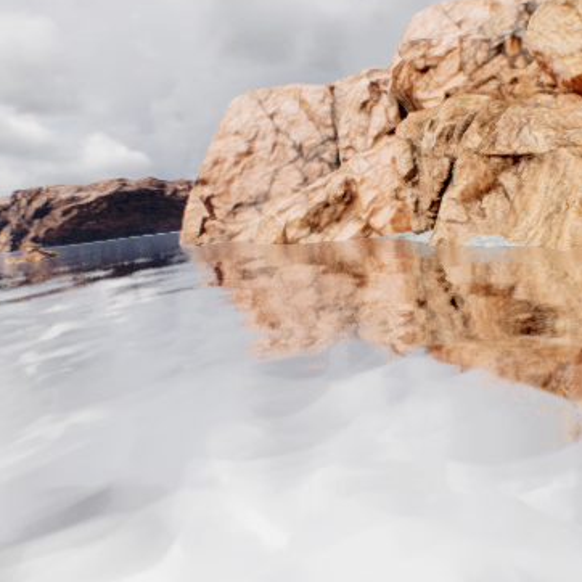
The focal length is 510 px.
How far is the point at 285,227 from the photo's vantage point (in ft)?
222

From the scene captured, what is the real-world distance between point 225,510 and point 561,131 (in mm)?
46115

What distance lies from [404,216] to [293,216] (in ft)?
48.2

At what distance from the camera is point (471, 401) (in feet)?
47.5

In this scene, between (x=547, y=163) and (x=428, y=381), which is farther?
(x=547, y=163)

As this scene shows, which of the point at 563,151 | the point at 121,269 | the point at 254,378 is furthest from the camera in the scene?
the point at 121,269

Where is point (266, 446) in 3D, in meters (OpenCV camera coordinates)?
(-0.54, 3.75, 13.76)

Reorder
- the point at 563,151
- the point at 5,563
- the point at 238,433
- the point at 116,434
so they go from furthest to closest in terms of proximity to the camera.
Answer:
the point at 563,151, the point at 116,434, the point at 238,433, the point at 5,563

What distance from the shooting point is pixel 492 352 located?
1776 centimetres

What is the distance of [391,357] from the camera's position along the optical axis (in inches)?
736

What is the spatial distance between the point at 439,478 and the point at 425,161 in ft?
150

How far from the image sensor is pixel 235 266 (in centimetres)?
5070

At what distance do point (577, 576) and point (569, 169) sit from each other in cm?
4011

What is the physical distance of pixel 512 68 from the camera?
60.4 m

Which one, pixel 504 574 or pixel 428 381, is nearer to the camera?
pixel 504 574

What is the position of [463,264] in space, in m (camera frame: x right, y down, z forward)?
(12.27, -1.99, 35.46)

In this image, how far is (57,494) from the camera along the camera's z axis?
1307cm

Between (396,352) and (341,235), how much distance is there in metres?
44.3

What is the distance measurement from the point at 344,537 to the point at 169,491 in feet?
14.3

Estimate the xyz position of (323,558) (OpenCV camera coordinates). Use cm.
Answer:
(62, 443, 953)

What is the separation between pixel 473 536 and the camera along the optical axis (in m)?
9.39

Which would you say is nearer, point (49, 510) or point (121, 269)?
point (49, 510)

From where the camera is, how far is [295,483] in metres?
11.9
